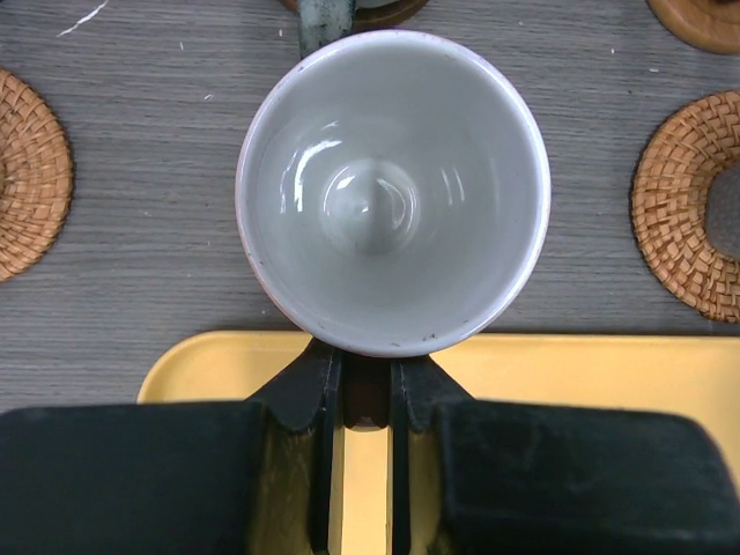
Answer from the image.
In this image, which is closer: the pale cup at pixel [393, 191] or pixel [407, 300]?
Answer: Pixel [407, 300]
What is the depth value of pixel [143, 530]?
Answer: 2.9 centimetres
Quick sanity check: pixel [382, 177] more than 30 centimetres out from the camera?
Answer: No
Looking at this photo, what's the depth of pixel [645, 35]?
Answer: 20.9 centimetres
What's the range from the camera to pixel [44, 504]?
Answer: 3.0 centimetres
